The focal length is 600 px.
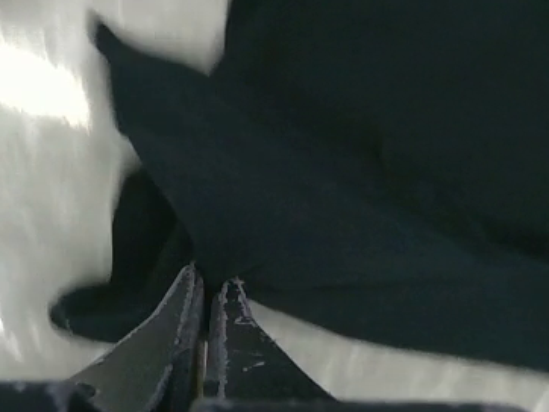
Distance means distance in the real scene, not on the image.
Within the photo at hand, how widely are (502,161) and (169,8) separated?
9.78 inches

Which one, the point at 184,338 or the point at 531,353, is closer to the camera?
the point at 184,338

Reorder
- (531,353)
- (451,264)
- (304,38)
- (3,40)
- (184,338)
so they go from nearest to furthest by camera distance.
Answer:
(184,338) → (3,40) → (304,38) → (451,264) → (531,353)

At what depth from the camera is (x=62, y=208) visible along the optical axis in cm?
32.6

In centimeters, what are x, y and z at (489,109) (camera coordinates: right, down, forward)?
(14.7, -6.6, 41.9)

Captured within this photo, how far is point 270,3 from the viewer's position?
359mm

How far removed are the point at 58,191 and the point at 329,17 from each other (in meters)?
0.195

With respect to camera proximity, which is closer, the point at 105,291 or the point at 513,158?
the point at 105,291

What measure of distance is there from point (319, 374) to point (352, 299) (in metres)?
0.054

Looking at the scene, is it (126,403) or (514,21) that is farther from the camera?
(514,21)

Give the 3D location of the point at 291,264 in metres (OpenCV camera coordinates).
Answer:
(0.010, 0.035, 0.361)

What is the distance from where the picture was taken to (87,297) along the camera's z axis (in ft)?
1.080

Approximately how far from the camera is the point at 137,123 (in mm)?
336

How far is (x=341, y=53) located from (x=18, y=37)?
19.2 centimetres

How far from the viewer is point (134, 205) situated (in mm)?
337

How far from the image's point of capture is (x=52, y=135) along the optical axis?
32.3 cm

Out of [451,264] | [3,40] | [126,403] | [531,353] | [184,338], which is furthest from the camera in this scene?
[531,353]

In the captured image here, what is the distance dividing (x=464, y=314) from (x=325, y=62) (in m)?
0.194

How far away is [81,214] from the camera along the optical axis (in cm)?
33.0

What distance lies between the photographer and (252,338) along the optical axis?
9.8 centimetres

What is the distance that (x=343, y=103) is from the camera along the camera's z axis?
0.381 metres

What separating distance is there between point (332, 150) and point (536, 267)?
17.4 centimetres

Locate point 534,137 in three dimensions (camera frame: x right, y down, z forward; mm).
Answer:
(183, -49, 431)
